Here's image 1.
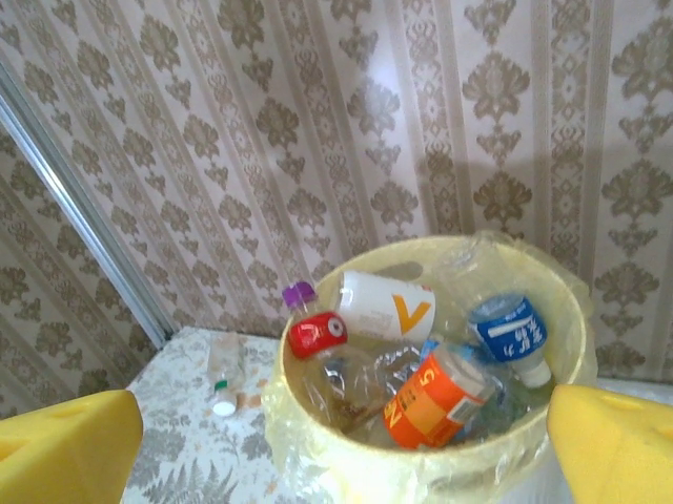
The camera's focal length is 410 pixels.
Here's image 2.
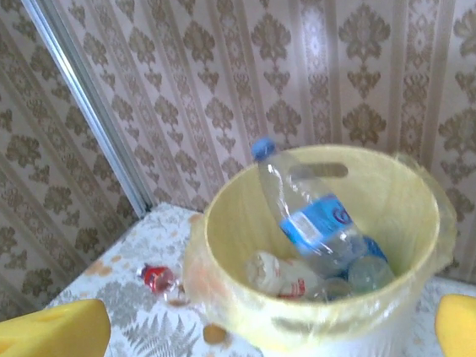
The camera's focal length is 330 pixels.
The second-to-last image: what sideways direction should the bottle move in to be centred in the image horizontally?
Right

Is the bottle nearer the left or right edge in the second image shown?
Right

